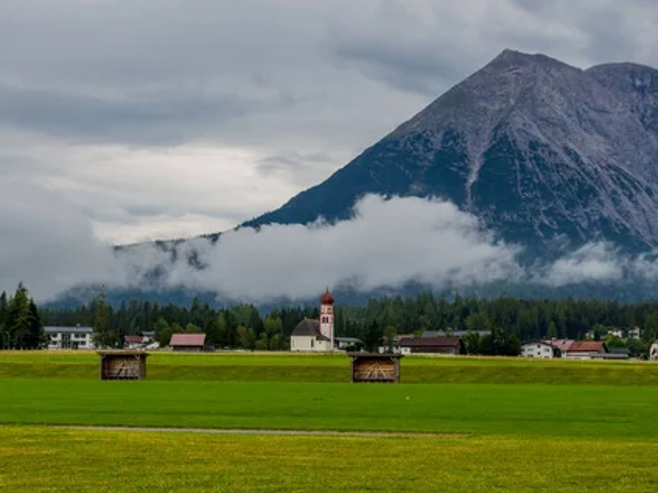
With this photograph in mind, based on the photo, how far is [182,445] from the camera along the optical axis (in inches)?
1564

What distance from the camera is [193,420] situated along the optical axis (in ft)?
182

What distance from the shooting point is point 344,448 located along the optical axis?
129ft

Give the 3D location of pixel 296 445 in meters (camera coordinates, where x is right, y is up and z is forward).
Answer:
(-1.28, -7.80, 40.72)

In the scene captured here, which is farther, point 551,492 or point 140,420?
point 140,420

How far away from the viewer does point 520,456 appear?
36.3 metres

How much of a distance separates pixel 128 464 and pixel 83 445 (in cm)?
605

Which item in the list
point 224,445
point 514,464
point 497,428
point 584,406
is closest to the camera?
point 514,464

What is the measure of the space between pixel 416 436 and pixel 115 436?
1311 centimetres

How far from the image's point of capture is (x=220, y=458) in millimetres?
35805

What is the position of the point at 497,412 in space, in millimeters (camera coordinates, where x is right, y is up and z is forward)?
(10064, -9977, 61960)

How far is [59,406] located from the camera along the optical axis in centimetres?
6609

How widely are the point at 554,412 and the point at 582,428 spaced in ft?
35.7

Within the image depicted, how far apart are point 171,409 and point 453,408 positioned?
1780cm

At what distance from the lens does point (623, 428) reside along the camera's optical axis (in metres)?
51.0

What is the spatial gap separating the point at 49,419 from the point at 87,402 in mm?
15954

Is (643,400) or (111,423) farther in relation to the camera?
(643,400)

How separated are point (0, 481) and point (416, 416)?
3275 centimetres

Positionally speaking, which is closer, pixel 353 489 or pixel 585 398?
pixel 353 489

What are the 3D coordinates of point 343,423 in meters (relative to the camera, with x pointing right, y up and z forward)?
(0.73, -9.19, 53.76)

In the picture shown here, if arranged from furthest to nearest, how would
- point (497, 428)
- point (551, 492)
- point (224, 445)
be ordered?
1. point (497, 428)
2. point (224, 445)
3. point (551, 492)

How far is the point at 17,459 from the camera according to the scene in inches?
1375

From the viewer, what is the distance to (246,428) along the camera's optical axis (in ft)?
166
